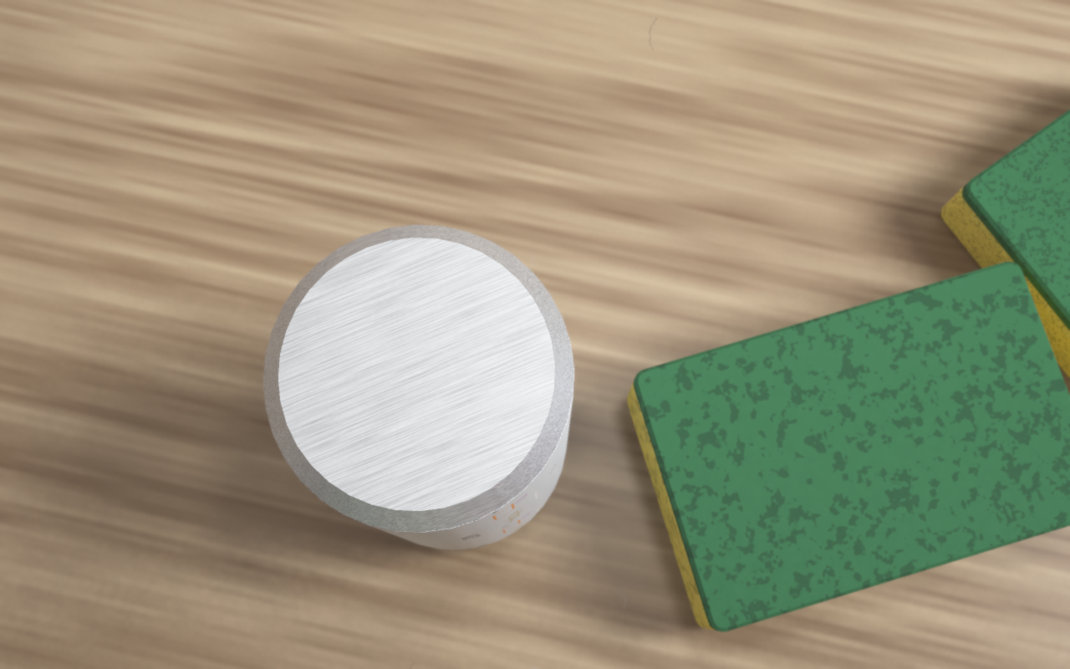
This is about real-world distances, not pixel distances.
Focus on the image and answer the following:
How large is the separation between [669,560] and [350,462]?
14.5 cm

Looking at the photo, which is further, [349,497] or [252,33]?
[252,33]

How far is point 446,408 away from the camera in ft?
0.894

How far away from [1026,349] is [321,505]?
20.6cm

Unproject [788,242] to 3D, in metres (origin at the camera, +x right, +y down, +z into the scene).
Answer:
(0.078, -0.029, 0.405)

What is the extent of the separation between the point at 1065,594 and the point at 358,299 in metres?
0.235

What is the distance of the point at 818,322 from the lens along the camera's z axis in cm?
36.2

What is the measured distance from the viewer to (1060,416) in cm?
35.6

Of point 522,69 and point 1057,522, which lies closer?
point 1057,522

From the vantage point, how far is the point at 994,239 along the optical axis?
38.3cm

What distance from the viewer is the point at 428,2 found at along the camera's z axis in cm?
42.1

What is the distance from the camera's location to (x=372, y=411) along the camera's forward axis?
0.894 ft

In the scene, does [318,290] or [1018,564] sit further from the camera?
[1018,564]

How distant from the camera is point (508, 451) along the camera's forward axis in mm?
271

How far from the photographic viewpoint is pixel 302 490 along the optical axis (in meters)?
0.391

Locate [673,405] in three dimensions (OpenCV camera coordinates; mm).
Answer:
(38, 20, 358)

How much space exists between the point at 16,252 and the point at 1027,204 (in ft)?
0.999
